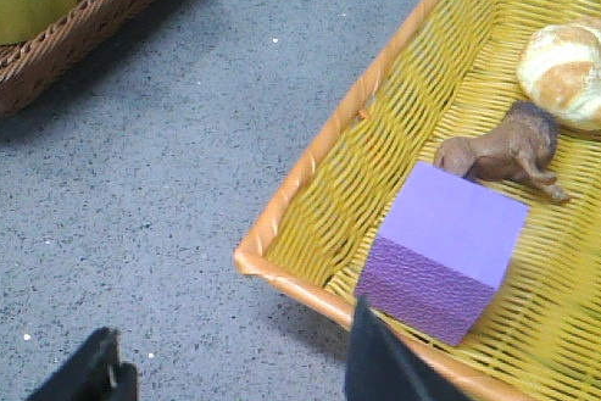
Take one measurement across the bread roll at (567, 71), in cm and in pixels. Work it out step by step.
Actual size ≈ 7.1 cm
Opposite edges: (567, 23), (567, 126)
Apparent size = 126 − 23 = 103 px
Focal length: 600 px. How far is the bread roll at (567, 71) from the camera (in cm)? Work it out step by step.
Distance = focal length × actual size / apparent size = 600 × 7.1 / 103 = 41.4 cm
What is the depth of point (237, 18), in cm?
54.4
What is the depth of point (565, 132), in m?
0.429
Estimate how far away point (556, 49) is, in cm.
41.2
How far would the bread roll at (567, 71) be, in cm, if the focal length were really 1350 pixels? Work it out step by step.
Distance = focal length × actual size / apparent size = 1350 × 7.1 / 103 = 93.1 cm
